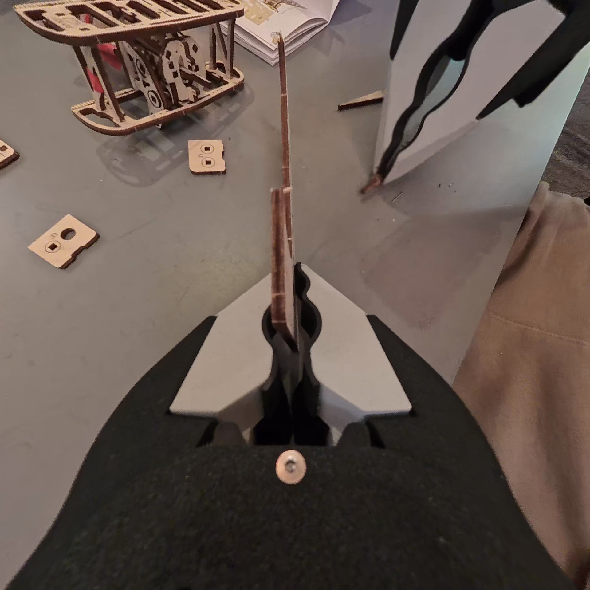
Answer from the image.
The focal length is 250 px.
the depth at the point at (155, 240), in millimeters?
Maybe 160 millimeters.
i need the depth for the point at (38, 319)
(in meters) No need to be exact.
I'd estimate 0.14 meters.
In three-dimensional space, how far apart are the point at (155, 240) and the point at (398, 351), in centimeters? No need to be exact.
Looks like 16 centimeters.
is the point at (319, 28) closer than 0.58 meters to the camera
yep
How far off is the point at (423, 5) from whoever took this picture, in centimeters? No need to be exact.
About 12 centimeters from the camera.
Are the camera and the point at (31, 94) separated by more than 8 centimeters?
yep
